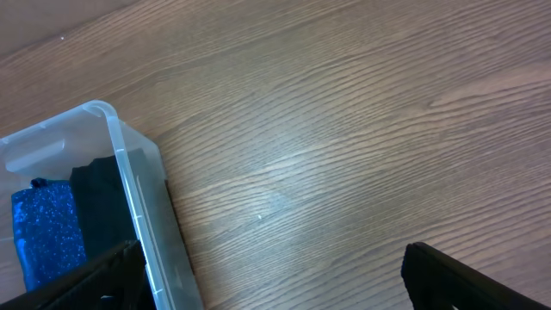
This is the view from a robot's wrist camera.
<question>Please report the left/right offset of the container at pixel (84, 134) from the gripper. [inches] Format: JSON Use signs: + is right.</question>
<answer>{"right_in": -9.8}</answer>
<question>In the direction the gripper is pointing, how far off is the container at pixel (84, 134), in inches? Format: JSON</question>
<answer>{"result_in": 10.6}</answer>
